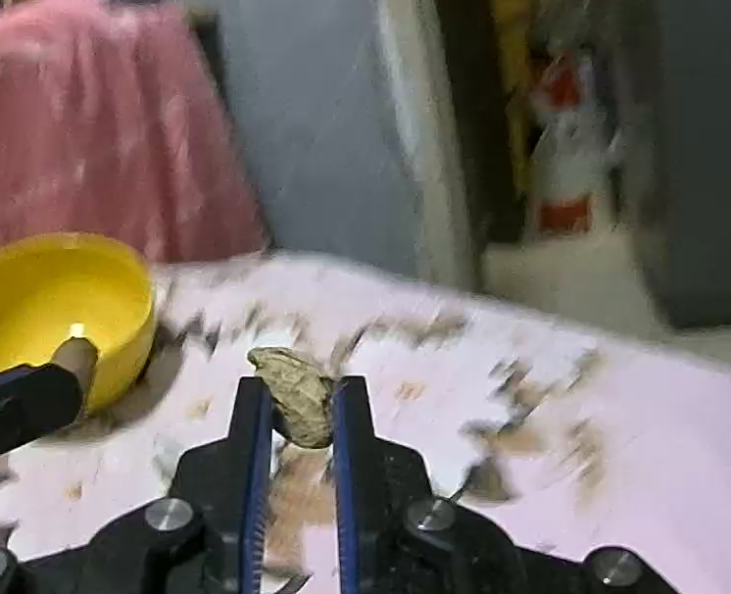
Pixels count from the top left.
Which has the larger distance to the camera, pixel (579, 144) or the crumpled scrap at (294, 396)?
Pixel (579, 144)
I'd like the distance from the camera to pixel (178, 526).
Approx. 7.8 centimeters
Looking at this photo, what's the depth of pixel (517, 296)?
Approx. 139.9 centimeters
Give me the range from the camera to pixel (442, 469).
Approx. 27.9 centimeters
